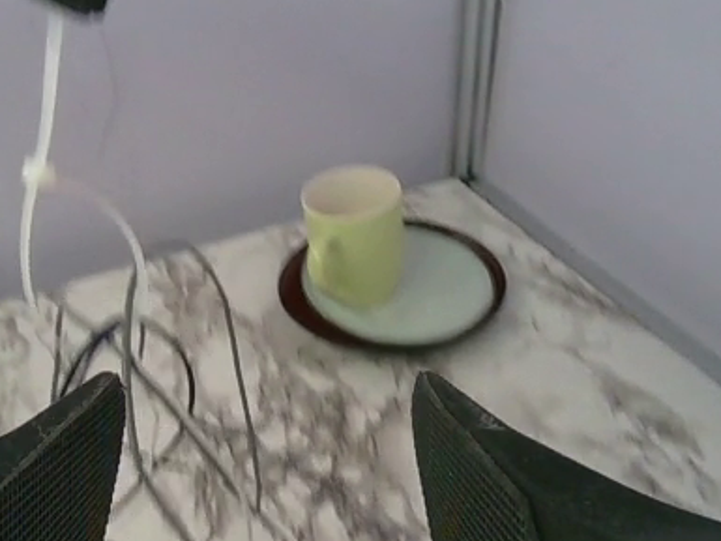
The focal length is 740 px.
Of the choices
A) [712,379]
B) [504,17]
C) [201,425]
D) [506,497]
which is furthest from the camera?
[504,17]

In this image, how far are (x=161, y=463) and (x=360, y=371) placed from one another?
17.9cm

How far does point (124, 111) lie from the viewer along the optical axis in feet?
2.345

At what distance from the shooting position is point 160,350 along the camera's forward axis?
642 millimetres

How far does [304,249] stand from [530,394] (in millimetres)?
259

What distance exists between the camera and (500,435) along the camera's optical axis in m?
0.110

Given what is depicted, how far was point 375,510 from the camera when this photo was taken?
50.2cm

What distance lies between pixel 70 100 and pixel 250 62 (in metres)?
0.182

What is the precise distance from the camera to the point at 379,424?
56.7 centimetres

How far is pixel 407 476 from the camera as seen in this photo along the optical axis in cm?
52.5

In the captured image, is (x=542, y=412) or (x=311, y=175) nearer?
(x=542, y=412)

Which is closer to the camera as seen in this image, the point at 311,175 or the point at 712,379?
the point at 712,379

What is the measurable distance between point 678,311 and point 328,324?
0.316 meters

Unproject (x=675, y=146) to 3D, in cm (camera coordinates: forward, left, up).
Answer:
(64.9, -26.1, 10.3)

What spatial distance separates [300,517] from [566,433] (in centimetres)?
20.9

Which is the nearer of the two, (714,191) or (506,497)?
(506,497)

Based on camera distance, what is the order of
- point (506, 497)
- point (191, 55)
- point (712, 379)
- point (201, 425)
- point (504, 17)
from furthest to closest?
point (504, 17) → point (191, 55) → point (712, 379) → point (201, 425) → point (506, 497)

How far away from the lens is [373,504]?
1.658 feet

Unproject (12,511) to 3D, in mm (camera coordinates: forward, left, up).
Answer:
(83, 42, -29)

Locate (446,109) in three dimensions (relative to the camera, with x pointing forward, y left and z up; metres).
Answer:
(0.879, -0.098, 0.186)

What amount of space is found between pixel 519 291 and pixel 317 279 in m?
0.217

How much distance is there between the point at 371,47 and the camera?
797 millimetres

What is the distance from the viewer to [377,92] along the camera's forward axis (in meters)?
0.828
